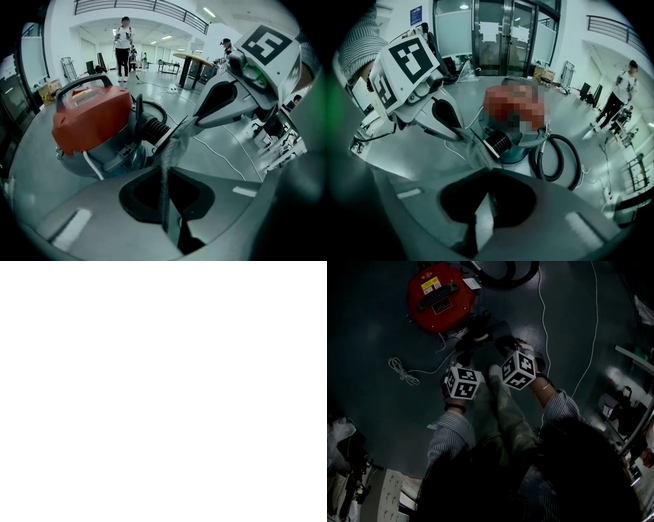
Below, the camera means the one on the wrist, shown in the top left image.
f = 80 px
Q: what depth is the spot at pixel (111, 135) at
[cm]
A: From the lens, the spot at pixel (111, 135) is about 12.8 cm away.
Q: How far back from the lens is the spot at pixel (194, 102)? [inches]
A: In this image, the depth of the spot at pixel (194, 102) is roughly 48.9 in.
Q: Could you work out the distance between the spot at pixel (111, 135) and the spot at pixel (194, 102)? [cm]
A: The estimated distance from the spot at pixel (194, 102) to the spot at pixel (111, 135) is 137.3 cm.
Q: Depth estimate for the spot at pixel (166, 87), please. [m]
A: The spot at pixel (166, 87) lies at roughly 1.551 m from the camera.
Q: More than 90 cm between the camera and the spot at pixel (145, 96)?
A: Yes.
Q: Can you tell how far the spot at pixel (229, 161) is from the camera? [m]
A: Seen from the camera, the spot at pixel (229, 161) lies at a depth of 0.528 m.
